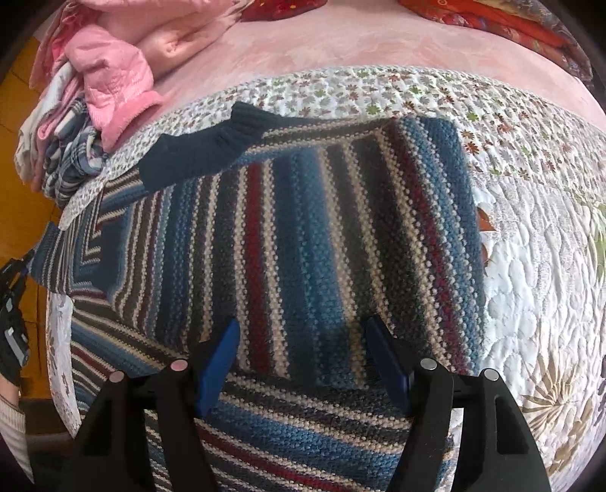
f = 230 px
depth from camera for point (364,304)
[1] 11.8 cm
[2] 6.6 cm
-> [1]
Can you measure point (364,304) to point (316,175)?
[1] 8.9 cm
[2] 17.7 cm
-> [1]
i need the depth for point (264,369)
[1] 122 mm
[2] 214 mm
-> [1]
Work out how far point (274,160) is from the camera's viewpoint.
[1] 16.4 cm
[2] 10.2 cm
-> [1]
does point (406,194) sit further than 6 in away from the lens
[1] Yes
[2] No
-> [2]
